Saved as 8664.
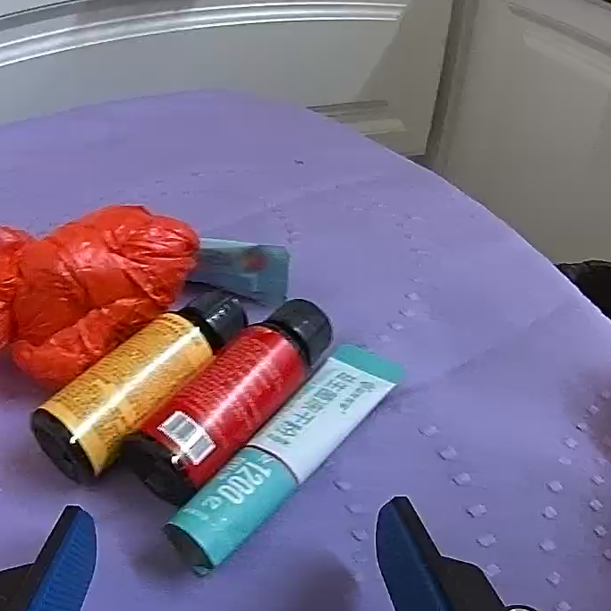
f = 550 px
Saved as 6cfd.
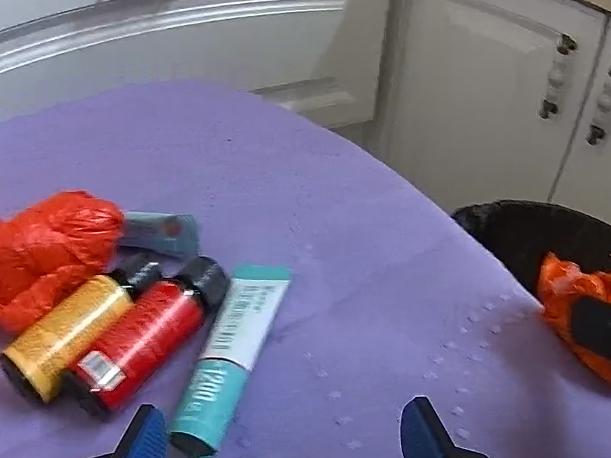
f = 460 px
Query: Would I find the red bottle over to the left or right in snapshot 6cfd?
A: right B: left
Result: B: left
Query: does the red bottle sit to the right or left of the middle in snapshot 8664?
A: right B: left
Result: B: left
